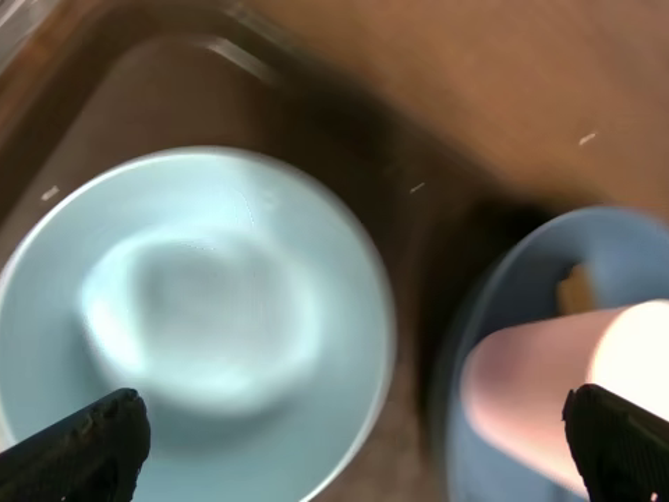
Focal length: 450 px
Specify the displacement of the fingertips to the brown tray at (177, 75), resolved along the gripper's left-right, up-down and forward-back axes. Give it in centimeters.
7.5 cm to the left, 5.5 cm up, 13.5 cm forward
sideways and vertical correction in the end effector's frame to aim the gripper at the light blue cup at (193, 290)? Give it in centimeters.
6.4 cm to the left, 2.1 cm down
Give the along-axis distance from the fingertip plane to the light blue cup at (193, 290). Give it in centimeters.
8.5 cm
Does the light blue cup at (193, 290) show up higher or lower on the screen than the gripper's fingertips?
higher
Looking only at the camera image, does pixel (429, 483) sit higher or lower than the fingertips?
lower
